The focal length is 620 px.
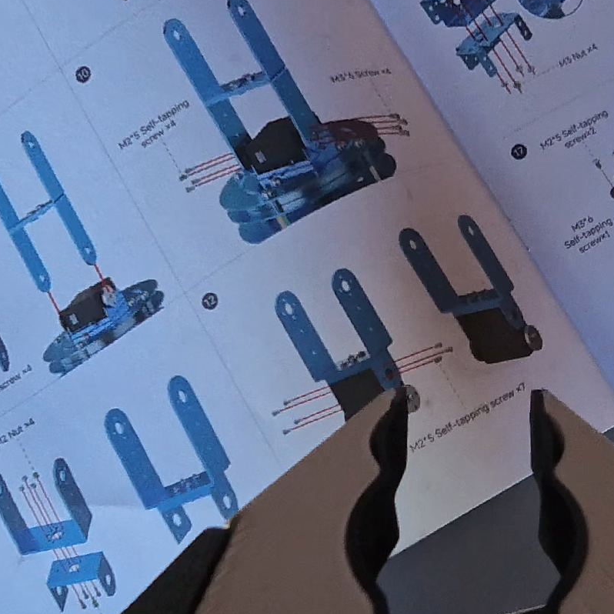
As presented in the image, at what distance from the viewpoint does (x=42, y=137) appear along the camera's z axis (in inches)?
9.65

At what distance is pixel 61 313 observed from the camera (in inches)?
8.96

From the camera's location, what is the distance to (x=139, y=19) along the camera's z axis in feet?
0.793

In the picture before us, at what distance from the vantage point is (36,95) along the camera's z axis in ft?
0.819

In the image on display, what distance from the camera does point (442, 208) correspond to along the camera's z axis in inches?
7.95

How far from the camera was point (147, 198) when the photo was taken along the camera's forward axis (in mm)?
225

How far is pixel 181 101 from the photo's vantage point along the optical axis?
0.229 meters
